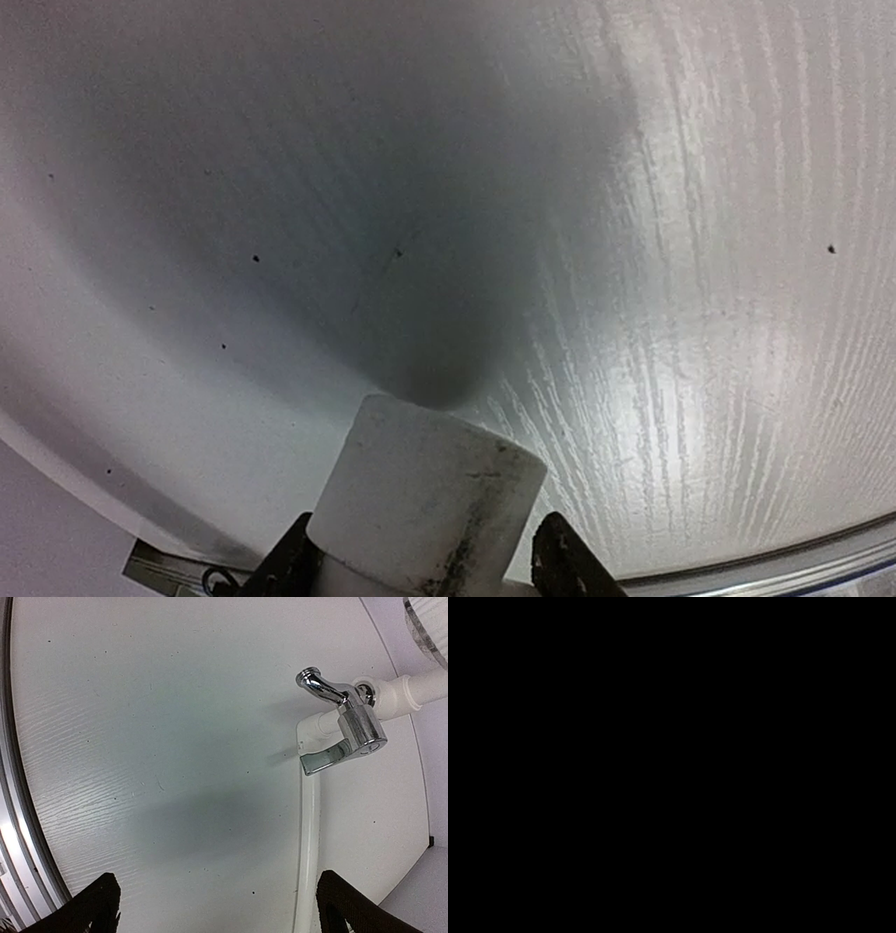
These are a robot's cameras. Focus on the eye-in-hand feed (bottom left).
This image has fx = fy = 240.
What is the depth gap between the gripper fingertips and the chrome tap at [343, 715], along the approach direction only? Measure in cm. -> 9.0
Does the chrome tap at [343, 715] appear on the right-hand side relative to the gripper? Answer yes or no. -> Yes.
